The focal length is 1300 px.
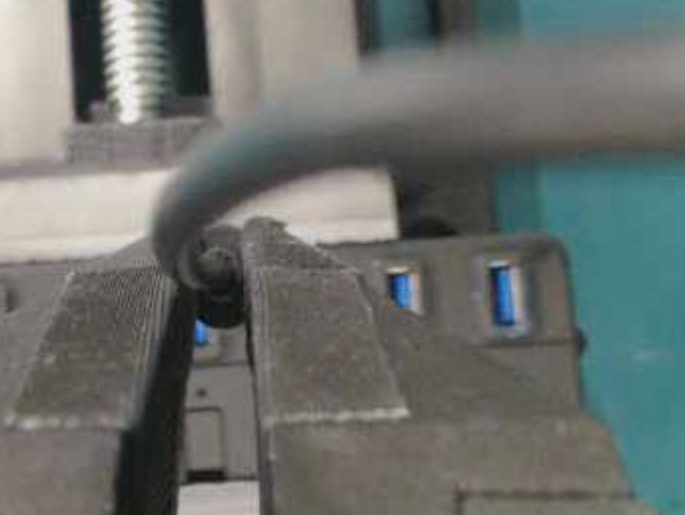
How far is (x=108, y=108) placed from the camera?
0.960 ft

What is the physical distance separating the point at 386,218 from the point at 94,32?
0.092 meters

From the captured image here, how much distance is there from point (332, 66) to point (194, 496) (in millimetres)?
101

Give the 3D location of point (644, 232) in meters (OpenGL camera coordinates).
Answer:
(0.074, 0.006, -0.325)

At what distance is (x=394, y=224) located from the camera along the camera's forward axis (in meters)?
0.262

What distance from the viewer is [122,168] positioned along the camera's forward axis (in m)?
0.260

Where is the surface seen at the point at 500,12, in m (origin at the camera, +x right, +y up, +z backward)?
(0.039, 0.061, -0.327)

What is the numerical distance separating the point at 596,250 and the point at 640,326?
2.1 cm

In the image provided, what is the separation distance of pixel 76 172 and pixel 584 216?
0.428ft

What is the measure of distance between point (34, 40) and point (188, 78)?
0.133 ft

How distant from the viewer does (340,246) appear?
0.261 metres

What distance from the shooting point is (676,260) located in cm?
32.5

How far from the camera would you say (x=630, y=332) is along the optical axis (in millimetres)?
322

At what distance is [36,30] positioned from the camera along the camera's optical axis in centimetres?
28.4

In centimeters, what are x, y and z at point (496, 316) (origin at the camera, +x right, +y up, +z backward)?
(3.1, -1.2, -26.3)

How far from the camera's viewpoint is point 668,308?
0.324m

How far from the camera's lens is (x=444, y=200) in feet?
1.016
